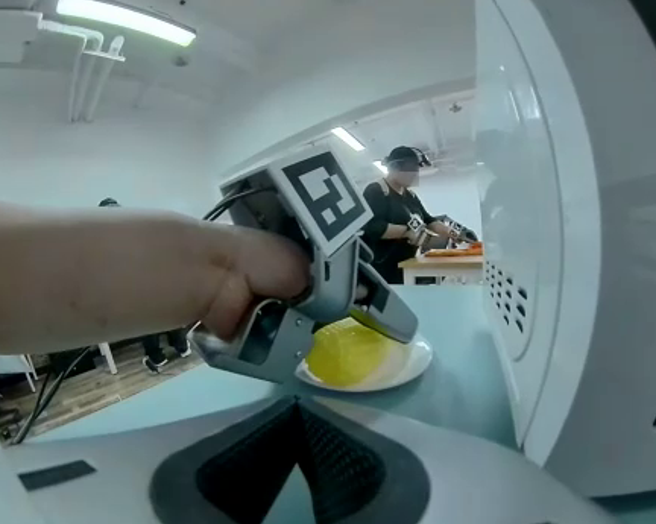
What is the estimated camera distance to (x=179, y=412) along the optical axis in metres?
0.161

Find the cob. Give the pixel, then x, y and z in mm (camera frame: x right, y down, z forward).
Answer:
(353, 354), at (24, 83, 199)

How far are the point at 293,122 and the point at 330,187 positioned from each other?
2598mm

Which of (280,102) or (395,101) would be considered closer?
(395,101)

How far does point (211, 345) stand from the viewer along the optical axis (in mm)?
128

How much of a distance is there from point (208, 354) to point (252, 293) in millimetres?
46

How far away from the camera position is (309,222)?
0.131 meters

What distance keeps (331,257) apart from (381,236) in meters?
1.312

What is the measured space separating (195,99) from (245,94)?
75.7 centimetres

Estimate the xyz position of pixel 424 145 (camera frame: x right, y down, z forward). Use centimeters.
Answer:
(251.8, -302.2, 552.7)

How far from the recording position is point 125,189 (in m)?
2.042

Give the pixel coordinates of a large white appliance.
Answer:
(606, 219)

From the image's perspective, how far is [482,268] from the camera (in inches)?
37.75

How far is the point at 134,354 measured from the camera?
1.802 metres

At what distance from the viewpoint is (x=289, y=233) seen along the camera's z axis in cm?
14.9

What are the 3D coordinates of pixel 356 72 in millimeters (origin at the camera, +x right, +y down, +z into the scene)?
(302, -1785, 1863)

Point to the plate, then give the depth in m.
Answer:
(413, 369), 0.203 m

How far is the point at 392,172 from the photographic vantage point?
1.406 m

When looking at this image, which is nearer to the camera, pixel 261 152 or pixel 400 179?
pixel 400 179

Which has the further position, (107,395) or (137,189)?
(137,189)
